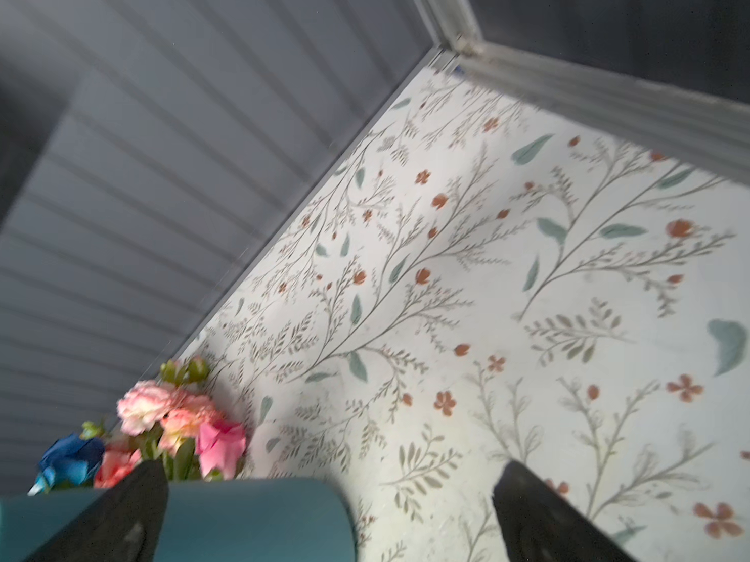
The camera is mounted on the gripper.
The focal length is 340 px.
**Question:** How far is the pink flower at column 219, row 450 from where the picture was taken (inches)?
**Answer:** The estimated depth of the pink flower at column 219, row 450 from the camera is 13.5in.

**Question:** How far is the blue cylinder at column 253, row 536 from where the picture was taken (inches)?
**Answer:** The estimated depth of the blue cylinder at column 253, row 536 from the camera is 7.9in.

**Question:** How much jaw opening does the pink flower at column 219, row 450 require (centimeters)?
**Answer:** Side to side, the width of the pink flower at column 219, row 450 is about 4.7cm.

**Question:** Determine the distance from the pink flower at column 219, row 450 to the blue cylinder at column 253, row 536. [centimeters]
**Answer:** The vector from the pink flower at column 219, row 450 to the blue cylinder at column 253, row 536 has a length of 15.8cm.

